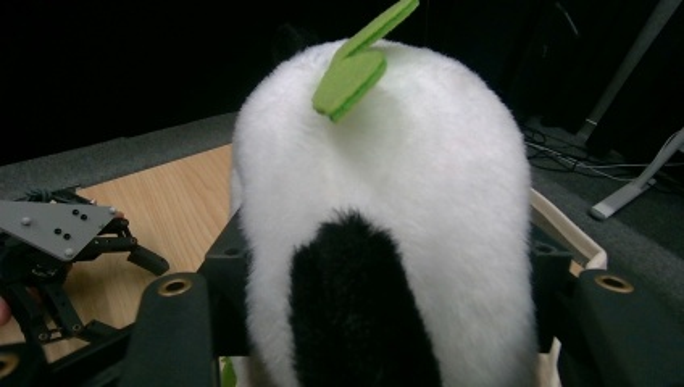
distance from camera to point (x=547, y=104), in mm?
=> 2007 mm
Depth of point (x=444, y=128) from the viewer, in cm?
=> 7 cm
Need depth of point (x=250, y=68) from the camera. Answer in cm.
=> 189 cm
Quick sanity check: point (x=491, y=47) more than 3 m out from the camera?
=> no
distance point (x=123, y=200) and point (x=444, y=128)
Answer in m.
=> 0.51 m
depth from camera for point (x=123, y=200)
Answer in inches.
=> 18 in
